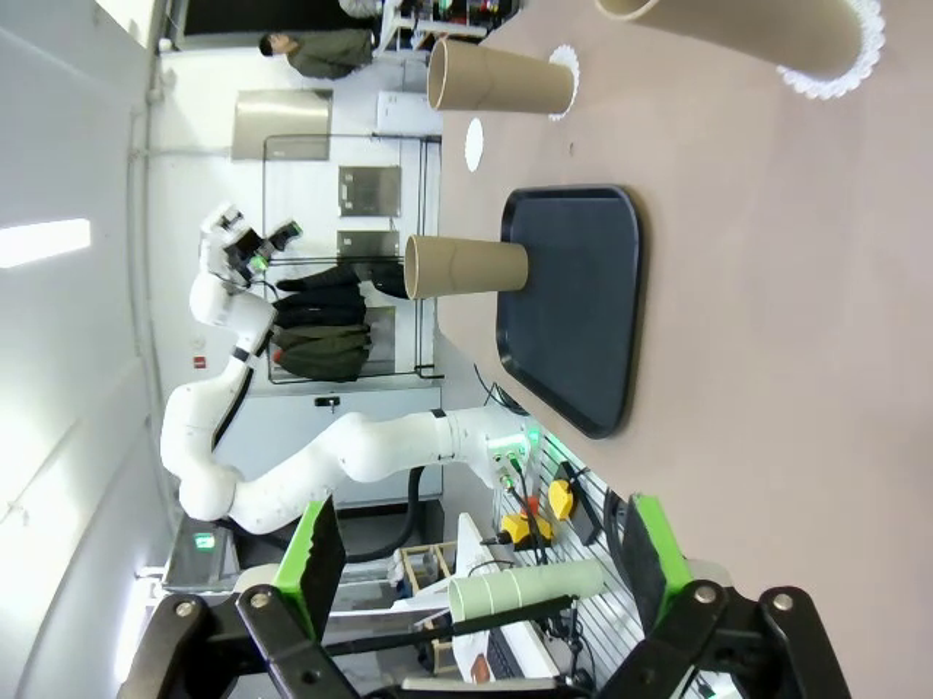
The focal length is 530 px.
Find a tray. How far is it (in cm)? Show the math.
Pixel: (575, 306)
Edges: (564, 418), (575, 187)
Size in the image = √((575 - 564)² + (418 - 187)²) = 231 px
Actual size ≈ 26.5 cm
Distance from the camera = focal length × actual size / size in the image = 530 × 26.5 / 231 = 60.8 cm
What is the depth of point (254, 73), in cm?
357.8
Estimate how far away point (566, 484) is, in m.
0.89
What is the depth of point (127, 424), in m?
3.20
